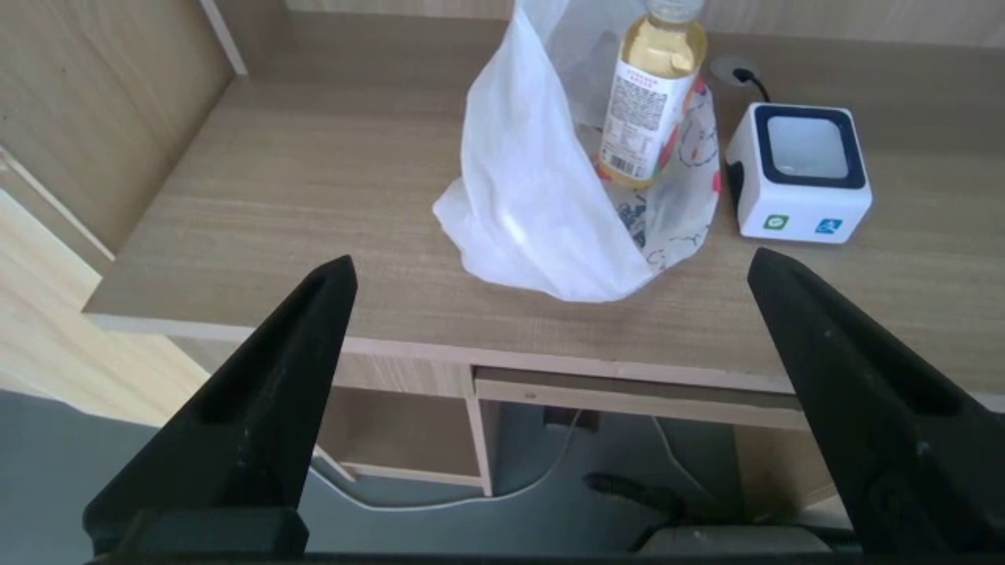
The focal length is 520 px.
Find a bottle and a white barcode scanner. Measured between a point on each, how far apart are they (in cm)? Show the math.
Bottle: pixel (665, 44), depth ≈ 38.7 cm
White barcode scanner: pixel (801, 189), depth ≈ 43.0 cm
Offset in the image plane ≈ 16.2 cm
Depth offset = 43.0 - 38.7 = 4.3 cm
Straight-line distance = sqrt(offset in the image plane^2 + depth offset^2) = sqrt(16.2^2 + 4.3^2) = 16.8 cm
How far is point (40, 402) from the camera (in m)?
1.173
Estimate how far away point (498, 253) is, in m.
0.399
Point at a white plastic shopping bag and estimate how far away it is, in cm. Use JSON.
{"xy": [567, 236], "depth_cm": 37.6}
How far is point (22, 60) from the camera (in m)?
0.389
